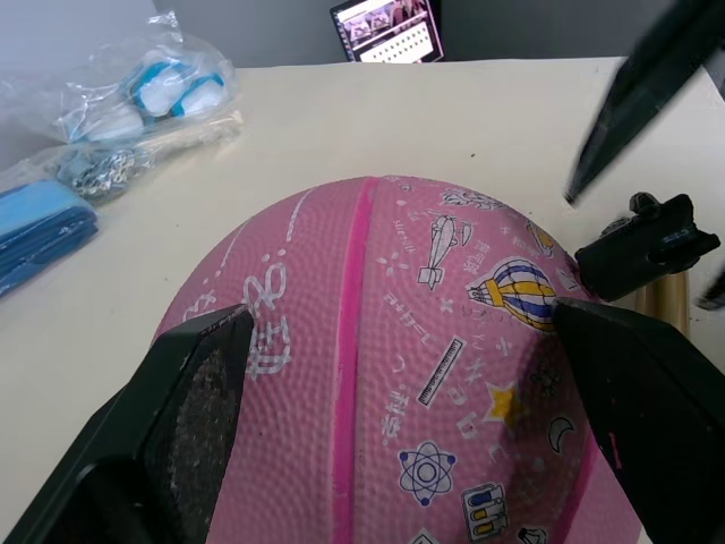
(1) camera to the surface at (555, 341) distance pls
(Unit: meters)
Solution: Around 0.096 meters
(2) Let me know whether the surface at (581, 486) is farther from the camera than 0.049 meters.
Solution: Yes
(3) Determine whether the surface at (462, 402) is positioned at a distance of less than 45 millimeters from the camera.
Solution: No
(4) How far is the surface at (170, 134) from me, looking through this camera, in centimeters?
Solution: Around 54.0 centimeters
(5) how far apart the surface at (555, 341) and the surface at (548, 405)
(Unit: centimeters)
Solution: Around 1.4 centimeters
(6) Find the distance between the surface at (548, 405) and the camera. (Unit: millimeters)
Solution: Around 91 millimeters
